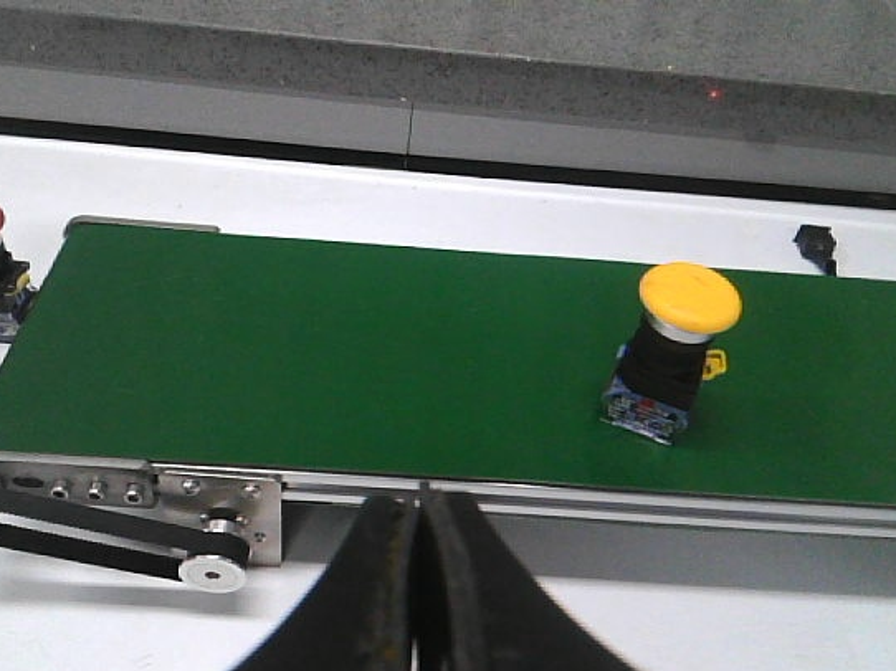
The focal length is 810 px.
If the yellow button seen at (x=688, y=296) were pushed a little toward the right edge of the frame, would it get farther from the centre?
Yes

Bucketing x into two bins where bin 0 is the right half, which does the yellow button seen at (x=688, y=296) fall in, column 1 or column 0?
Column 0

